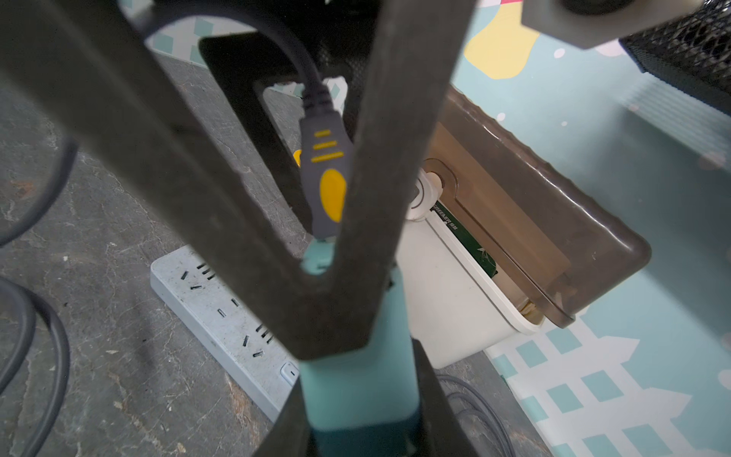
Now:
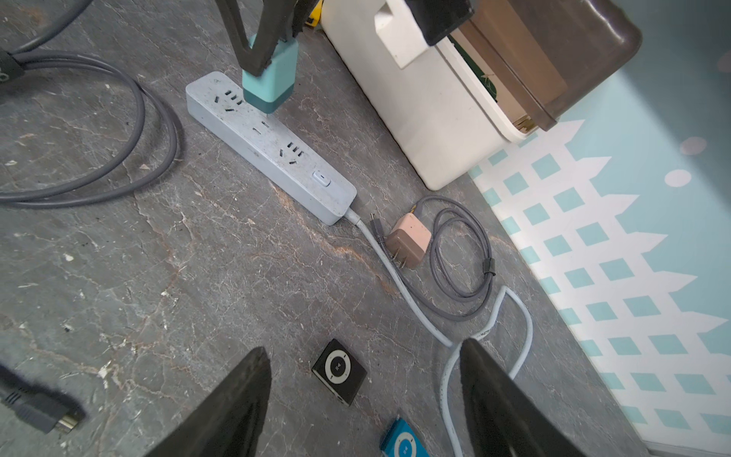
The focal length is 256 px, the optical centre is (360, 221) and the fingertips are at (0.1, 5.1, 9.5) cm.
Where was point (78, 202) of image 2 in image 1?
out of view
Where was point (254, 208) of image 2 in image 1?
[192, 422]
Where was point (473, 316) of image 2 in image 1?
out of view
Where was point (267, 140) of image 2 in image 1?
[231, 324]
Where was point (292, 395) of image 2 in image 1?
out of view
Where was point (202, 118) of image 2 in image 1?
[162, 295]
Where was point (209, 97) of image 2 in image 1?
[176, 273]
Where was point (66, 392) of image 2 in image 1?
out of view
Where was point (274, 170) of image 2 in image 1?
[231, 365]
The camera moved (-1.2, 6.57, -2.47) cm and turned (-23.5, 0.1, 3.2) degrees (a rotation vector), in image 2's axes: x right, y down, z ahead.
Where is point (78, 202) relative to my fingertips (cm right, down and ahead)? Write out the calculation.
Same point in image 1: out of view, so can't triangulate
Depth ≈ 17.6 cm
Right of the camera = (x - centre x) * depth / focal length = (78 - 360) * 17.6 / 256 = -19.4 cm
Down from the camera = (y - centre y) * depth / focal length = (202 - 221) * 17.6 / 256 = -1.3 cm
From the fingertips = (right, down, depth) - fingertips = (-19.4, -1.3, 17.6) - (0.1, 5.1, 9.5) = (-19.5, -6.4, 8.1) cm
Would the fingertips close on that exact spot? no
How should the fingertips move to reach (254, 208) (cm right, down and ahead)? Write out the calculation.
Same point in image 1: (192, 422)
Lens distortion: small, but non-square pixels can throw off triangulation
Depth ≈ 23.8 cm
Right of the camera = (x - centre x) * depth / focal length = (254 - 360) * 23.8 / 256 = -9.9 cm
Down from the camera = (y - centre y) * depth / focal length = (208 - 221) * 23.8 / 256 = -1.2 cm
From the fingertips = (right, down, depth) - fingertips = (-9.9, -1.2, 23.8) - (0.1, 5.1, 9.5) = (-10.0, -6.3, 14.3) cm
Would the fingertips close on that exact spot? no
